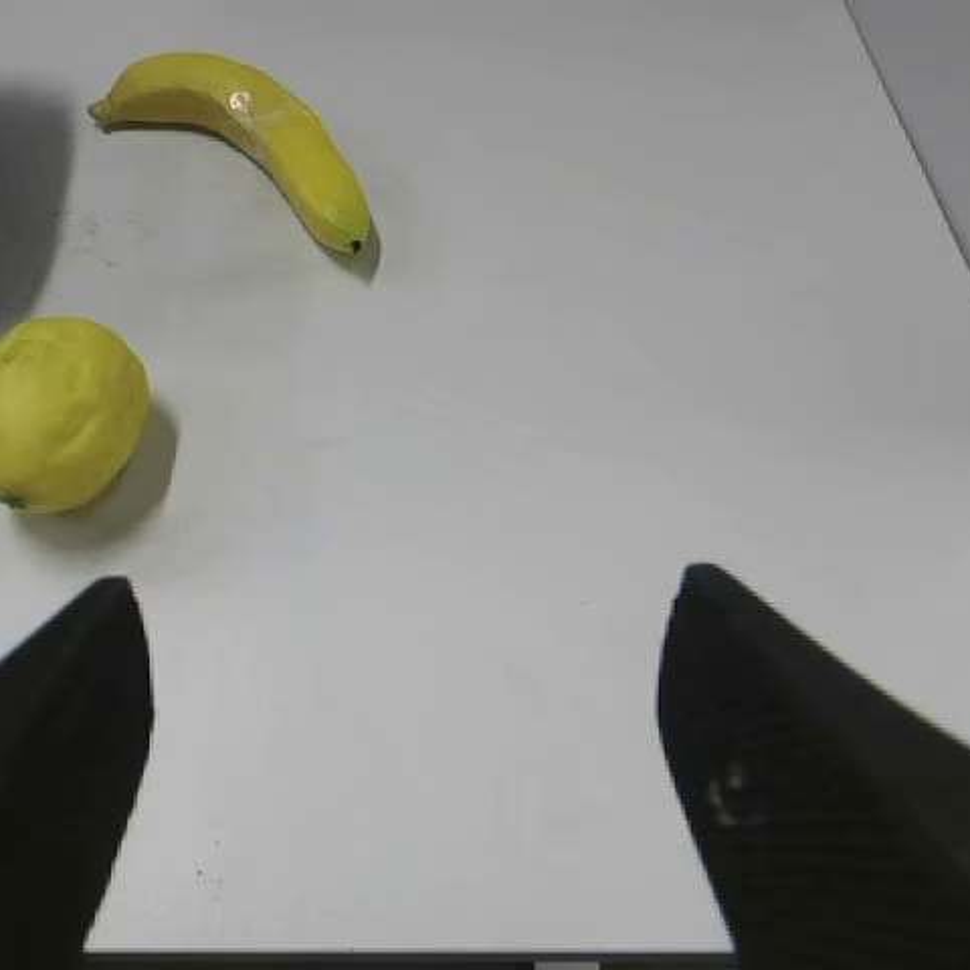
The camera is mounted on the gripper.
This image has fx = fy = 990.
How far off is the yellowish fruit seen at (57,413) from the hand's fingertips? I need it in mm.

295 millimetres.

